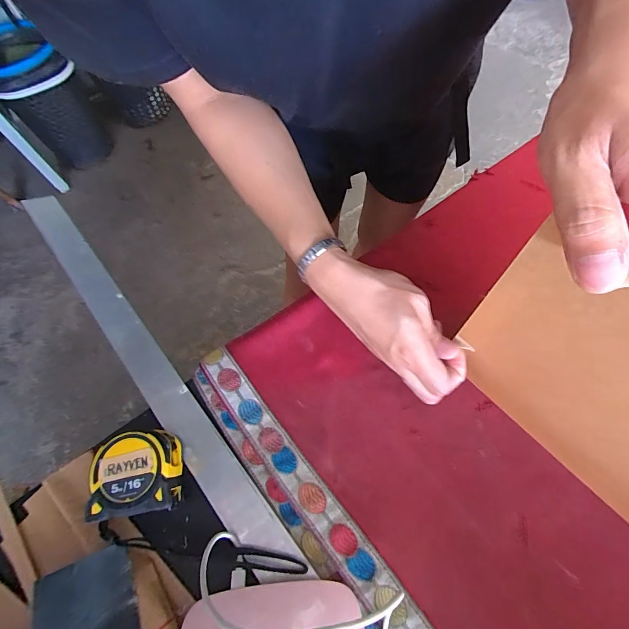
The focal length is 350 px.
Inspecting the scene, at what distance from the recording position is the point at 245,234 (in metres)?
1.364

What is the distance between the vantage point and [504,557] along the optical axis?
0.881 ft

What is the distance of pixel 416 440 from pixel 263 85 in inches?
12.79

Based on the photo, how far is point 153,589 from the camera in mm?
267

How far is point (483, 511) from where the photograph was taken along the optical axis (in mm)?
282

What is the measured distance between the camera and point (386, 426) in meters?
0.315

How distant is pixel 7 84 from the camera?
1.330 m

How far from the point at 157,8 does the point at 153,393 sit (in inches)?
11.50

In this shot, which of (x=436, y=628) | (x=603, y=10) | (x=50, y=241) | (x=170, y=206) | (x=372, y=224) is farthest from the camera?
(x=170, y=206)

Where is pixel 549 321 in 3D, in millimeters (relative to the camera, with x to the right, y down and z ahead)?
(139, 4, 207)

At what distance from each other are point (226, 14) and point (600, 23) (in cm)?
19.8

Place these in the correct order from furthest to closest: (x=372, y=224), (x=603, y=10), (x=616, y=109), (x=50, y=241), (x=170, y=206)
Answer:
(x=170, y=206) > (x=372, y=224) > (x=50, y=241) > (x=603, y=10) > (x=616, y=109)

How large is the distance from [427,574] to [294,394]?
0.566 feet

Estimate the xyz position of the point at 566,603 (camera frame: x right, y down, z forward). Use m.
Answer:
(0.185, 0.212, 0.255)

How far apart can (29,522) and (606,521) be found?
0.473 m

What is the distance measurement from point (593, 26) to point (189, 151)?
201.8 centimetres

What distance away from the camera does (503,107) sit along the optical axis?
1.620 m

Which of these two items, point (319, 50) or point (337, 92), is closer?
point (319, 50)

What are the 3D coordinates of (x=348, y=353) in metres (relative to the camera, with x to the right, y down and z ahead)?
(0.033, 0.039, 0.345)

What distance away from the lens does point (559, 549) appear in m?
0.269

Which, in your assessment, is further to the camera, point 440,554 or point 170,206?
point 170,206

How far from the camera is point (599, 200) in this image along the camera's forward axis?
141mm

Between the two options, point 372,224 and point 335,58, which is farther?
point 372,224
